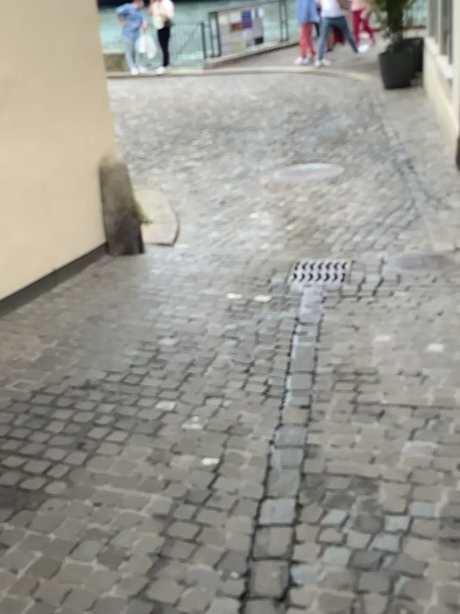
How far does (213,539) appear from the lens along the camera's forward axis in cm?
268

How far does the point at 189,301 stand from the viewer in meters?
4.91

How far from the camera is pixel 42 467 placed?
316cm

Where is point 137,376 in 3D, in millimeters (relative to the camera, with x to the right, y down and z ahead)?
(-436, 330, 3939)

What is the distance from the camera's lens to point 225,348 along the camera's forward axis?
165 inches

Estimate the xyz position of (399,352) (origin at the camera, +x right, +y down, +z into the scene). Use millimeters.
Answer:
(811, 219, 3986)

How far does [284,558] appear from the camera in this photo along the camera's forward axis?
8.41 feet

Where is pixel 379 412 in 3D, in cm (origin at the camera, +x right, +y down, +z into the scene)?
(62, 44, 345)

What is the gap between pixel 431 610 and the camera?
226 centimetres

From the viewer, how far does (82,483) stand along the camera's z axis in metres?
3.04

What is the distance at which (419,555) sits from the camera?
8.23 ft

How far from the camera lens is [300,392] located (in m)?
3.69
